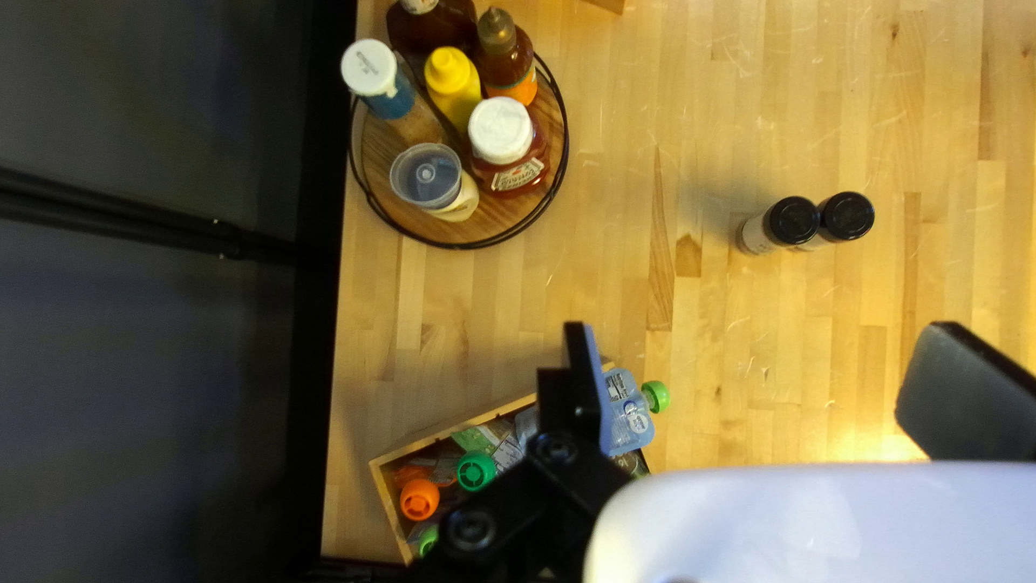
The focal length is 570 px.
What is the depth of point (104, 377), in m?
0.535
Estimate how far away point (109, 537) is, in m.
0.544
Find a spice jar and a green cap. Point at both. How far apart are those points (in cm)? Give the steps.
Spice jar: pixel (782, 227), depth ≈ 51.6 cm
Green cap: pixel (476, 468), depth ≈ 48.5 cm
Offset across the image ≈ 34.8 cm
Depth offset = 51.6 - 48.5 = 3.1 cm
Distance = √(offset across the image² + depth offset²) = √(34.8² + 3.1²) = 34.9 cm
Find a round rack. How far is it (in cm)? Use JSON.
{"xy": [505, 215], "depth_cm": 62.3}
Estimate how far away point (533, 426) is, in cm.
57.0
